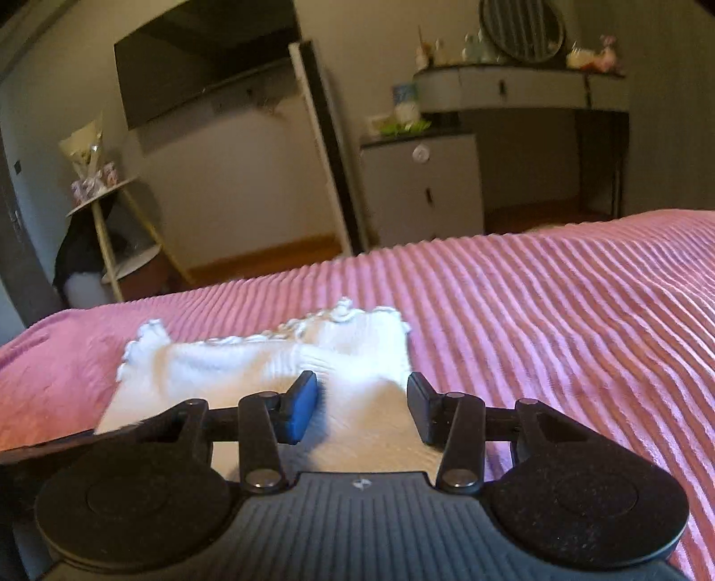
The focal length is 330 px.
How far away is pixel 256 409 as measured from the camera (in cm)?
8.7

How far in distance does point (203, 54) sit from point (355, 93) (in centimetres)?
75.7

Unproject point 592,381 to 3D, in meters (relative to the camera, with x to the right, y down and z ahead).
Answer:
(0.139, 0.047, 0.167)

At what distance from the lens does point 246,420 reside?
0.264ft

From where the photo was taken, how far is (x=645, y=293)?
20.4cm

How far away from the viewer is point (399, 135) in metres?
1.08

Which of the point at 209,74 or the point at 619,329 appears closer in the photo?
the point at 619,329

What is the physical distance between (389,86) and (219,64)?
0.78m

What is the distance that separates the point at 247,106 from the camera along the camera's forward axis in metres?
1.32

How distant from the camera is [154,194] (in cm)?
149.5

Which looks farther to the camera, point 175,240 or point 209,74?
point 175,240

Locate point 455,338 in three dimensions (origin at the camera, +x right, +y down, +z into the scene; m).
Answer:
(0.062, 0.023, 0.223)

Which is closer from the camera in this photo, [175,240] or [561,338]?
[561,338]

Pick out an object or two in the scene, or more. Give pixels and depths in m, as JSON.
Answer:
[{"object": "dark screen", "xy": [201, 58], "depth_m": 1.085}]

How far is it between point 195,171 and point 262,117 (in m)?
0.45

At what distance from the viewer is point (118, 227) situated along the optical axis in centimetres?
150.5

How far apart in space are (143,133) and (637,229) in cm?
196.9

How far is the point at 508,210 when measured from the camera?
155.0 cm
